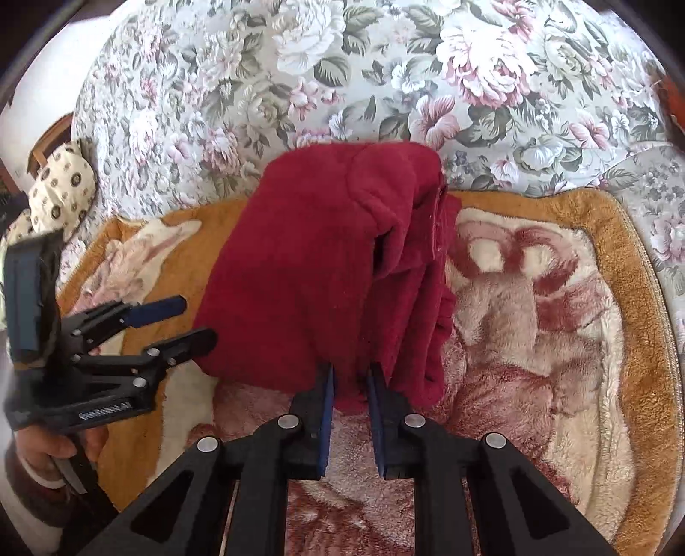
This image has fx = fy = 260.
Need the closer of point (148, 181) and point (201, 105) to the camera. Point (201, 105)
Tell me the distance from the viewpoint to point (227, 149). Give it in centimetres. 31.5cm
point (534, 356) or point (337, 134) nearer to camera Point (534, 356)
